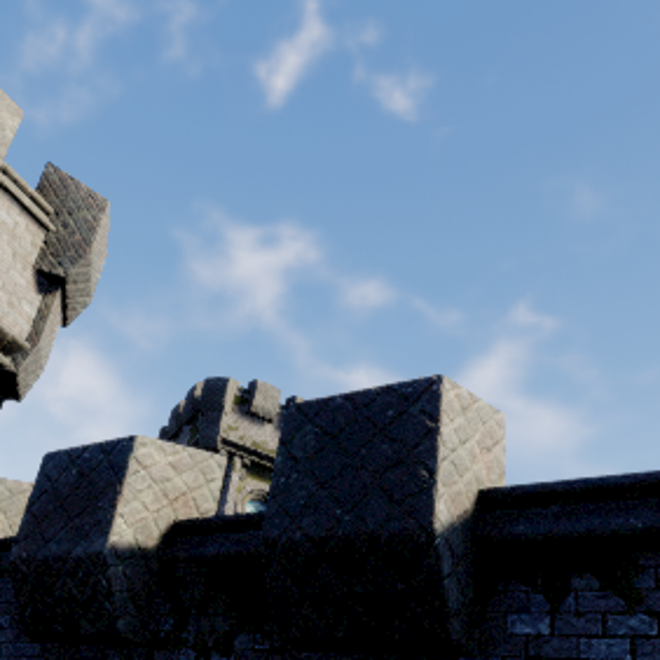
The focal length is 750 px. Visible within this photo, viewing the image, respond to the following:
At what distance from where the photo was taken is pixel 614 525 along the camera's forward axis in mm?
5078

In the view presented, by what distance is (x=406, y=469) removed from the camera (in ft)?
17.3

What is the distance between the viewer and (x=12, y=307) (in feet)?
35.9

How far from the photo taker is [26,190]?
1186 cm

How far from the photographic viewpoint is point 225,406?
35011mm

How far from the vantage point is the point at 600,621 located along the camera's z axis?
189 inches

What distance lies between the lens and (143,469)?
22.6ft

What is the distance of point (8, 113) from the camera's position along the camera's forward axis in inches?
440
